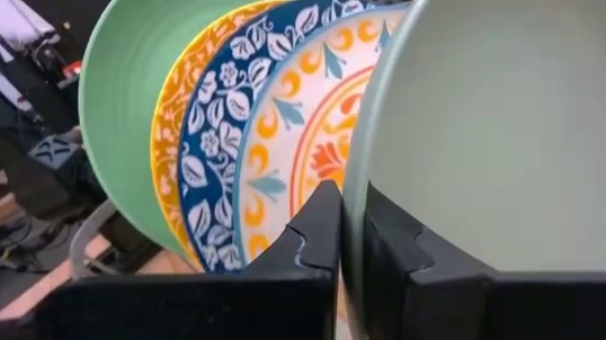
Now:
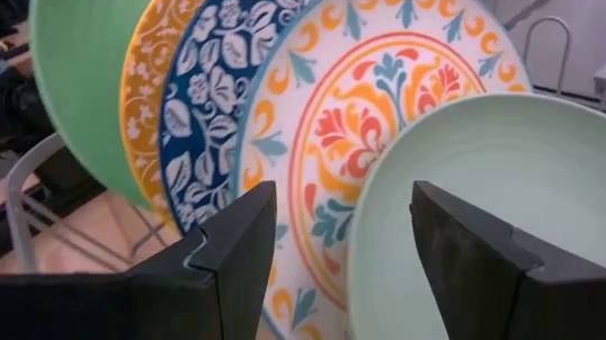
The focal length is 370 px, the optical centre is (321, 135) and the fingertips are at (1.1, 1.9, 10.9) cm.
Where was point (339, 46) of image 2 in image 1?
[323, 87]
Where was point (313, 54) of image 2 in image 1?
[298, 98]
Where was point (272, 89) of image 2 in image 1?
[262, 134]
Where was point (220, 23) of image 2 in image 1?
[221, 84]
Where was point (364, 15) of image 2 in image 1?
[342, 55]
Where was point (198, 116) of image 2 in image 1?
[213, 167]
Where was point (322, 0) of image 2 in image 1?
[299, 49]
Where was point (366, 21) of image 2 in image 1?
[346, 60]
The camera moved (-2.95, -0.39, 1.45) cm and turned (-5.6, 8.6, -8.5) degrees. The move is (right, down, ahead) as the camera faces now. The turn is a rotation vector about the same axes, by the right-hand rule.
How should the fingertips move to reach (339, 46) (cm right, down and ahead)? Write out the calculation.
Match in image 1: (323, 87)
Lens distortion: small
Without the rotation = (323, 87) rotated by (5.6, -8.6, 8.5) degrees = (277, 46)
Shift in x = 277 - 339 = -62 px
Pixels from centre = 277 - 321 = -44 px
Depth = (focal length * move right - pixels from centre * move ahead) / shift = (370 * (-2.95) - (-44) * 1.45) / (-62) = (-1091.5 - (-63.8)) / (-62) = -1027.7 / (-62) = 16.6 cm
Right of the camera = (x - centre x) * depth / focal length = (339 - 321) * 16.6 / 370 = 0.8 cm
Down from the camera = (y - centre y) * depth / focal length = (46 - 135) * 16.6 / 370 = -4.0 cm
From the fingertips = (right, down, depth) - fingertips = (0.8, -4.0, 16.6) - (1.1, 1.9, 10.9) = (-0.3, -5.9, 5.7) cm
Between the fingers? no
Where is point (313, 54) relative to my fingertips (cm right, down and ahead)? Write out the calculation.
Match in image 1: (298, 98)
Lens distortion: small
Without the rotation = (298, 98) rotated by (5.6, -8.6, 8.5) degrees = (249, 53)
Shift in x = 249 - 313 = -64 px
Pixels from centre = 249 - 321 = -72 px
Depth = (focal length * move right - pixels from centre * move ahead) / shift = (370 * (-2.95) - (-72) * 1.45) / (-64) = (-1091.5 - (-104.4)) / (-64) = -987.1 / (-64) = 15.4 cm
Right of the camera = (x - centre x) * depth / focal length = (313 - 321) * 15.4 / 370 = -0.3 cm
Down from the camera = (y - centre y) * depth / focal length = (54 - 135) * 15.4 / 370 = -3.4 cm
From the fingertips = (right, down, depth) - fingertips = (-0.3, -3.4, 15.4) - (1.1, 1.9, 10.9) = (-1.4, -5.3, 4.5) cm
Between the fingers? no
